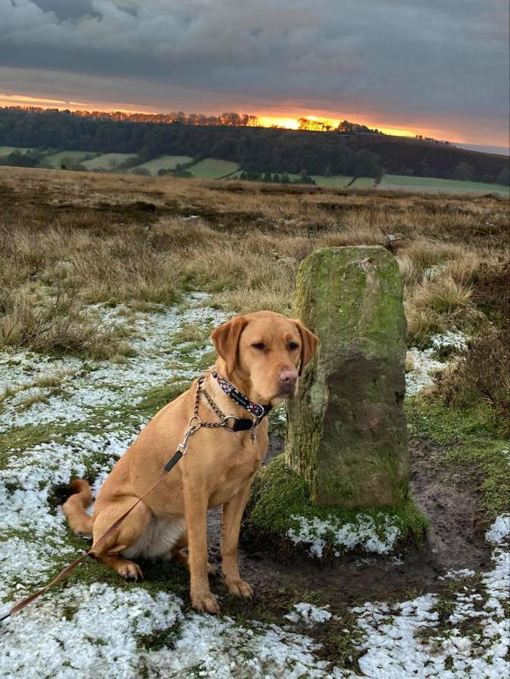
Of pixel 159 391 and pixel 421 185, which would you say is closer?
pixel 159 391

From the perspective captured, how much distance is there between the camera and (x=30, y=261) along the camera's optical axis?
38.6ft

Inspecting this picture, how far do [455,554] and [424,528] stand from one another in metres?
0.27

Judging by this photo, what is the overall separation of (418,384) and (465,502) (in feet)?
7.70

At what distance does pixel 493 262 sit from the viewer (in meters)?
11.0

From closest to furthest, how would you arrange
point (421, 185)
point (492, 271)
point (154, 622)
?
point (154, 622), point (492, 271), point (421, 185)

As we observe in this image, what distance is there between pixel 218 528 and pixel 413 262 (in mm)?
9069

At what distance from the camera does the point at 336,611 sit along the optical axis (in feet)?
10.8

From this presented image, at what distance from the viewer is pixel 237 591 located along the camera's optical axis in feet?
10.5

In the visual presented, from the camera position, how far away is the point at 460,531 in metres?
4.23

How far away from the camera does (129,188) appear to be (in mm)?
34312

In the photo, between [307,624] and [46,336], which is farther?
[46,336]

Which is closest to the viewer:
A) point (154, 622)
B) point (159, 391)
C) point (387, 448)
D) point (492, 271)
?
point (154, 622)

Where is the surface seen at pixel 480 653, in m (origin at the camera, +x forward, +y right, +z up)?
(2.97, 1.23, -1.72)

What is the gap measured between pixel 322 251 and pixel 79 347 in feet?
13.8

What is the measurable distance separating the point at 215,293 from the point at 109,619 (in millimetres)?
8695

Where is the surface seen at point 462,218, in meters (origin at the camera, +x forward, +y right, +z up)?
(18.94, 7.21, 4.22)

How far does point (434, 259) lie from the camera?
39.6ft

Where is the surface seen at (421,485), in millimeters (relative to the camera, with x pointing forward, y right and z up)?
(4852, 1483, -1304)

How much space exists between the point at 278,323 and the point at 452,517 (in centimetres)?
258

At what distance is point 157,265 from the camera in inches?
453

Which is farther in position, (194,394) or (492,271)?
(492,271)

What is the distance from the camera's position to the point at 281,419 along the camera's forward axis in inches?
233
